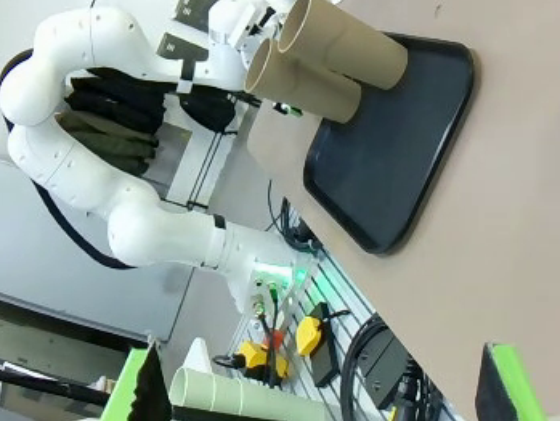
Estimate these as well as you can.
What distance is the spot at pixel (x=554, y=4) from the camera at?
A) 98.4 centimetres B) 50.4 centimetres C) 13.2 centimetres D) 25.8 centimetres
B
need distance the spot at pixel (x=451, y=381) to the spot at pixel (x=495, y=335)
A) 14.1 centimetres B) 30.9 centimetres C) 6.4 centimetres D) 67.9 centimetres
C
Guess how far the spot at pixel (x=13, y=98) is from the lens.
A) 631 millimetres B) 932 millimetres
B
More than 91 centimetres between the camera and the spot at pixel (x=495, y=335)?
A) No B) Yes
A
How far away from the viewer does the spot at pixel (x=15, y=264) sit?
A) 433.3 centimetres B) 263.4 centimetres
A
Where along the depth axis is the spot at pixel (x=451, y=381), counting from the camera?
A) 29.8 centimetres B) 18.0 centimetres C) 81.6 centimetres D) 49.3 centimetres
D
